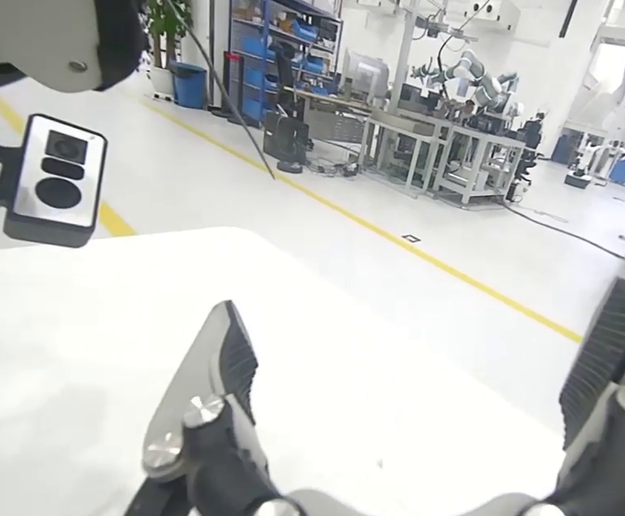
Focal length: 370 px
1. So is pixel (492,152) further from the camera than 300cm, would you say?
Yes.
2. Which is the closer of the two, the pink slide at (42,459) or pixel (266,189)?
Not in the image.
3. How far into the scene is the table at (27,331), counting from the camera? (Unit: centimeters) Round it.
44
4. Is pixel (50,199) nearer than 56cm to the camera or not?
Yes.
